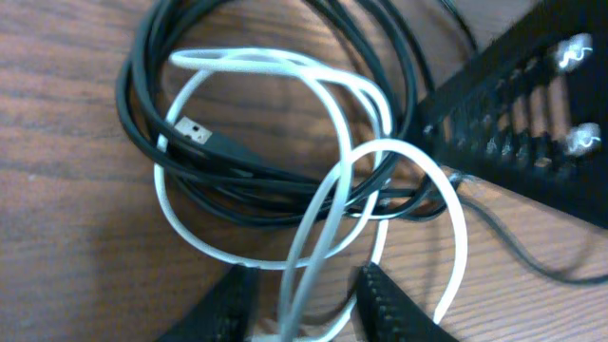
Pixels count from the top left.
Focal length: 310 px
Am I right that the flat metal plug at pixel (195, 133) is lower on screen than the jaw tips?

No.

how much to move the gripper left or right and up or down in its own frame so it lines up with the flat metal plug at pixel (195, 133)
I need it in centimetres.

It's 4 cm left and 3 cm up in the gripper's frame.

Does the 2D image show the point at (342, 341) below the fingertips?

Yes.

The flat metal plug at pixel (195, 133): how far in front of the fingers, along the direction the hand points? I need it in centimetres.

About 4 cm, forward only.

